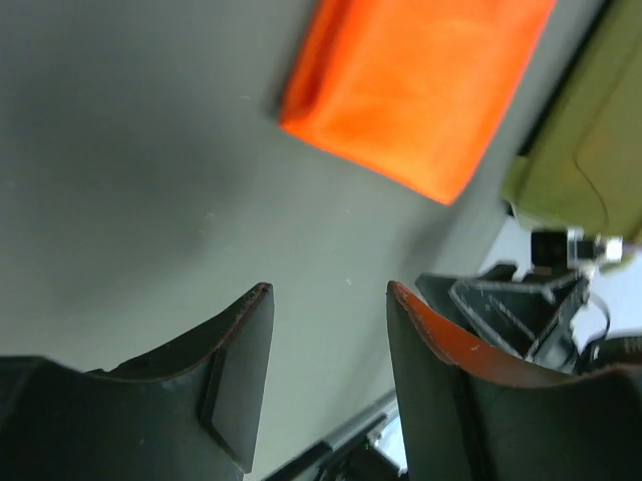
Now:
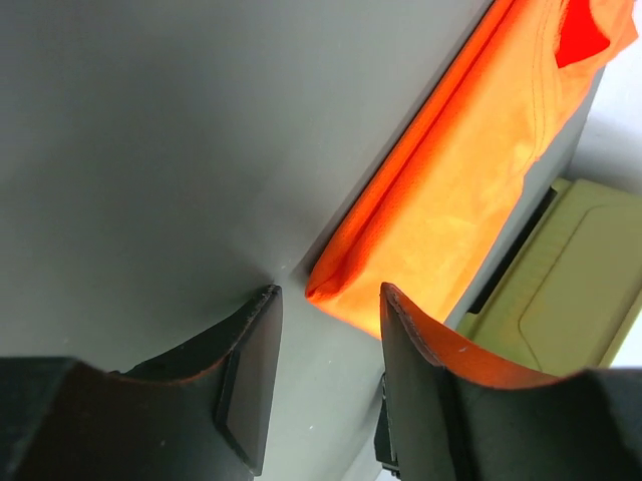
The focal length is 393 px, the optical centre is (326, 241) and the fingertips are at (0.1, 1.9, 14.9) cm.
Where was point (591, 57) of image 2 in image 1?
out of view
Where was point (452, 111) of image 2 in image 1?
out of view
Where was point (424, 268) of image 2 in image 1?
[433, 91]
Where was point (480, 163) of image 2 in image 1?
out of view
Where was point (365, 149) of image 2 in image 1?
out of view
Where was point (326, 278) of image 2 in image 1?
[297, 105]
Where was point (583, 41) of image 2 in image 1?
out of view
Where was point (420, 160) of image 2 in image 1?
out of view
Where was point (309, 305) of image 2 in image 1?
[286, 135]
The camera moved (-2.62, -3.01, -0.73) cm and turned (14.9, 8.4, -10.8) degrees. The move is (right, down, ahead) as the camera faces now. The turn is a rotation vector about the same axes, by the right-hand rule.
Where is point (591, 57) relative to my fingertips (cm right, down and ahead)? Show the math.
Same point in image 1: out of view, so can't triangulate
Depth by eye ≈ 23.7 cm
Right of the camera ≈ 16.2 cm
Down from the camera ≈ -11.2 cm
Offset = (right, down, depth) − fingertips = (16.2, -11.2, 23.7) − (0.1, 1.9, 14.9) = (16.1, -13.1, 8.8) cm
Would the fingertips close on that exact spot? no
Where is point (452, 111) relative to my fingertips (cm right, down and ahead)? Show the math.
Same point in image 1: out of view, so can't triangulate
Depth by eye ≈ 17.2 cm
Right of the camera = (x − centre x) × depth / focal length = (452 − 326) × 17.2 / 393 = 5.5 cm
Down from the camera = (y − centre y) × depth / focal length = (111 − 241) × 17.2 / 393 = -5.7 cm
Offset = (right, down, depth) − fingertips = (5.5, -5.7, 17.2) − (0.1, 1.9, 14.9) = (5.4, -7.6, 2.3) cm
Would the fingertips close on that exact spot? no
